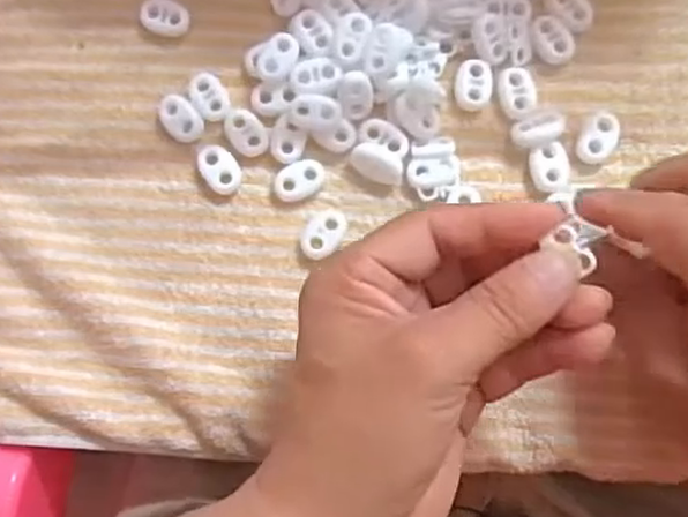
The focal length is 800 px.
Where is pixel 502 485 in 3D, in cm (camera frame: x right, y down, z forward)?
(7.4, 10.6, 38.0)

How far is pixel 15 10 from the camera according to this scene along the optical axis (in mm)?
347

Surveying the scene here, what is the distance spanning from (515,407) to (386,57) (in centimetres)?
15.3

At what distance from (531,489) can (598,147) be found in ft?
0.53

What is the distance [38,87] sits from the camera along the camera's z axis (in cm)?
34.6

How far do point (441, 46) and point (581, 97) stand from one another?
63 millimetres

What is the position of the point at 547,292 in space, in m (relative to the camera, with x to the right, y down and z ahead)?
(0.064, 0.011, 0.256)

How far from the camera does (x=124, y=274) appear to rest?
33.3 cm

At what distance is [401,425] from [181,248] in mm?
143

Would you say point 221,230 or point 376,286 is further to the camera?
point 221,230

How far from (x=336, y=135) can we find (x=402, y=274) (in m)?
0.09

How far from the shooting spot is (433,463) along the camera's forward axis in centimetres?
24.0

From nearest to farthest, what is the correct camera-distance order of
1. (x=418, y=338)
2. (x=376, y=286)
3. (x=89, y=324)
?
(x=418, y=338)
(x=376, y=286)
(x=89, y=324)

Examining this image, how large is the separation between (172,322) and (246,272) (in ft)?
0.12

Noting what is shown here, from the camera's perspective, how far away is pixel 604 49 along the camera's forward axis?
35.4 cm

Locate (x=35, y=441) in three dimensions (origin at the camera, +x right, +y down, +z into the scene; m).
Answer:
(-0.130, 0.077, 0.326)

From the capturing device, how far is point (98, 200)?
13.33 inches

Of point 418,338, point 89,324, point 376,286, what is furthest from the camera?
point 89,324

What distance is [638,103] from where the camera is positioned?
0.35 m

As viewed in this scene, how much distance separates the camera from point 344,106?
0.34 metres

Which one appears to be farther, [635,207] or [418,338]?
[635,207]

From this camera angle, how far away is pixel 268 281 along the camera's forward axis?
334mm
